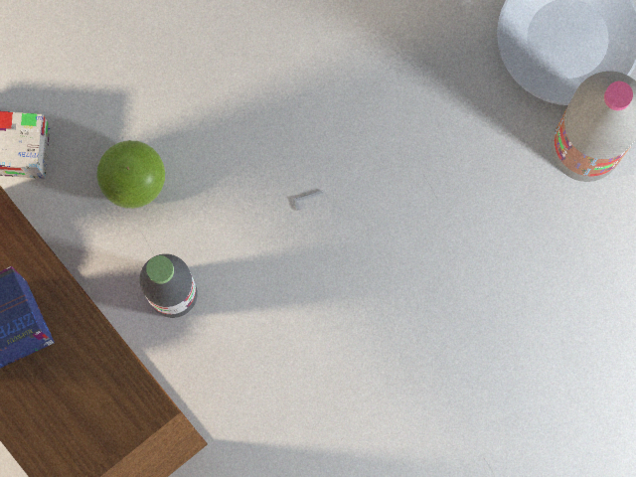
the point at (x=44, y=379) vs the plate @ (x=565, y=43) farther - The plate @ (x=565, y=43).
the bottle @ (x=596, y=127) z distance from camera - 254 centimeters.
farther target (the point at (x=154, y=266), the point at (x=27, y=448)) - The point at (x=154, y=266).
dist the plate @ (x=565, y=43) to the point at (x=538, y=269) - 29 centimeters.
